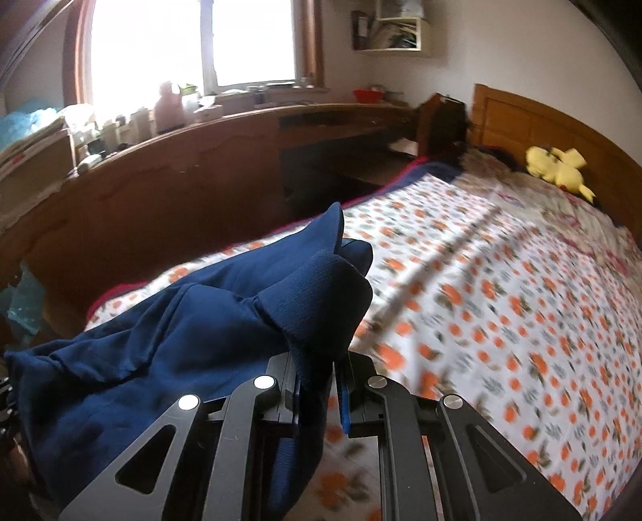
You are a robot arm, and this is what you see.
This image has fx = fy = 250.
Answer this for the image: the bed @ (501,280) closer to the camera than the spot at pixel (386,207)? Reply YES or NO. YES.
